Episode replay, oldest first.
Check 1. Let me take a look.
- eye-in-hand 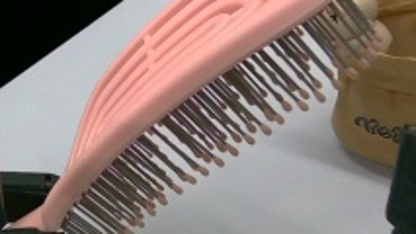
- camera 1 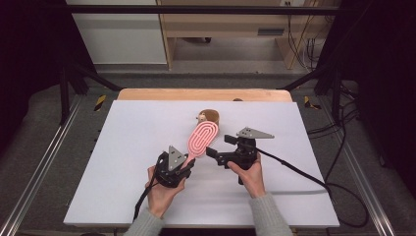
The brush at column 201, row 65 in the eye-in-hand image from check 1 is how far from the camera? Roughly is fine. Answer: 11 cm
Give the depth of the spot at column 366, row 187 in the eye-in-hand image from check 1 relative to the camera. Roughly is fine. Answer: 24 cm
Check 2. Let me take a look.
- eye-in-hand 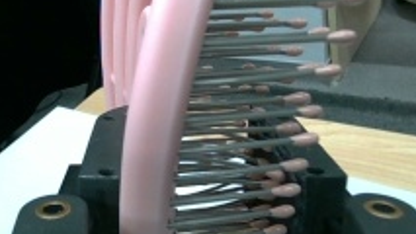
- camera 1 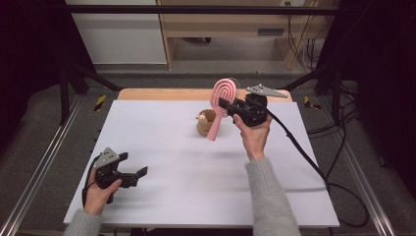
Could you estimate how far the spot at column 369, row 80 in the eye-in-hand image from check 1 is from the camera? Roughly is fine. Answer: 21 cm
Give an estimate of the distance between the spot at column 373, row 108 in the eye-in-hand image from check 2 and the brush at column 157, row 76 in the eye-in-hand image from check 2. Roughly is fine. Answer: 151 cm
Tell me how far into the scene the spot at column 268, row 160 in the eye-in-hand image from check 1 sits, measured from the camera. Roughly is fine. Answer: 28 cm
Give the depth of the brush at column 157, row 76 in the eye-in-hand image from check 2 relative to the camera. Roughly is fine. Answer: 6 cm
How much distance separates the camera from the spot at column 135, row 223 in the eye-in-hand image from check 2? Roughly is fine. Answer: 6 cm
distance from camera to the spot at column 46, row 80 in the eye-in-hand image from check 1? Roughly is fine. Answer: 46 cm
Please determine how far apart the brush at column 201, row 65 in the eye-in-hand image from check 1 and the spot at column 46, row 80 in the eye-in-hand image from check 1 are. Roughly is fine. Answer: 39 cm
